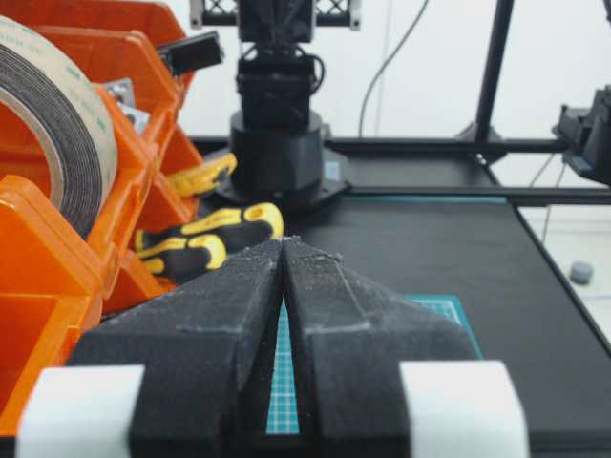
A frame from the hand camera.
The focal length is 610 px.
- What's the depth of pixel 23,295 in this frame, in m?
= 0.205
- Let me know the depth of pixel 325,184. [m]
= 0.782
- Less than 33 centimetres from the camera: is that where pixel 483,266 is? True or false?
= false
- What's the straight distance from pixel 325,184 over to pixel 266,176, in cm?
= 8.1
